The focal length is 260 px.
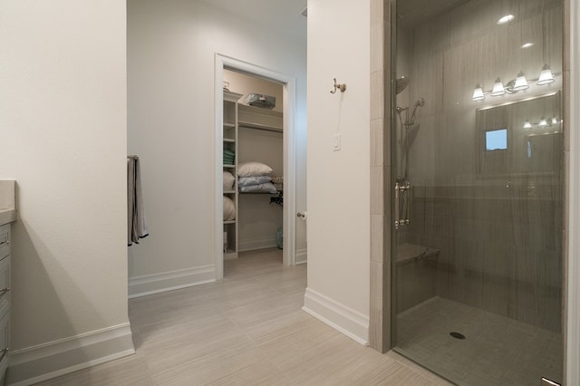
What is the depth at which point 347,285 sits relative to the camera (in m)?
1.68

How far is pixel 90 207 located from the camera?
54.4 inches

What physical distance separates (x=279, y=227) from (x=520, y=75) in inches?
138

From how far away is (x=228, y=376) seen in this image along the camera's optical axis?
1.27 metres

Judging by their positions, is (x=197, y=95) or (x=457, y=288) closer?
(x=457, y=288)

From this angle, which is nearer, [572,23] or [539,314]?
[572,23]

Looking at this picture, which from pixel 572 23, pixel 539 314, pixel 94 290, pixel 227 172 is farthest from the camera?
pixel 227 172

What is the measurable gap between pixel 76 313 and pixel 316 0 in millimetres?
2505

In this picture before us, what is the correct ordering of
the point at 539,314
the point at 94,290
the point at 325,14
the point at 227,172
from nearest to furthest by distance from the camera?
the point at 539,314 → the point at 94,290 → the point at 325,14 → the point at 227,172

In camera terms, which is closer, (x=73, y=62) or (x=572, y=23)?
(x=572, y=23)

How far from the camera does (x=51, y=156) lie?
50.9 inches

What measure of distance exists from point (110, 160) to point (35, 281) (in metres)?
0.68

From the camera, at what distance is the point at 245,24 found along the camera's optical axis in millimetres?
2803

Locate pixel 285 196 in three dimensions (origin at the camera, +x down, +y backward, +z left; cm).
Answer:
(4, -315, 6)

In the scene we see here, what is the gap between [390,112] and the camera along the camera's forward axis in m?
1.48

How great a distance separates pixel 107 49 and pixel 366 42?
1.48 meters

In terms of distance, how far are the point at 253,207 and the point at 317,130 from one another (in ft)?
7.69

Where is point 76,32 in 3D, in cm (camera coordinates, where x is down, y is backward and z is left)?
(-84, -134, 112)

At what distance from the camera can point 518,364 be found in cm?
119

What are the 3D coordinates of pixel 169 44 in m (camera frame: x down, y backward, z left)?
(-1.38, -2.38, 1.12)

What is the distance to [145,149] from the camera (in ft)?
7.52

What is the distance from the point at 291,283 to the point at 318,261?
2.52ft

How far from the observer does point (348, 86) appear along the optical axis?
1674 mm
